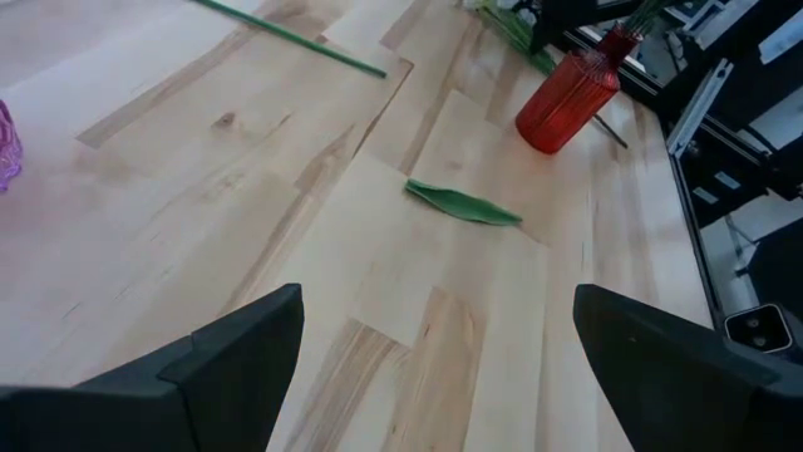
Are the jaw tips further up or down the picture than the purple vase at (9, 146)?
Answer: In the picture, the jaw tips appear further down.
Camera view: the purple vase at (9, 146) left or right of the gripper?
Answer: My answer: left.
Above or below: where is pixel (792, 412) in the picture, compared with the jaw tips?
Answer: Pixel (792, 412) appears below the jaw tips in the picture.
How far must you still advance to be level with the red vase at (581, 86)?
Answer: I'd say 292 mm.
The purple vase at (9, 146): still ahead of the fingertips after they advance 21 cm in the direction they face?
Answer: no
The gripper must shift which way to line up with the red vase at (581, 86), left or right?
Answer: right
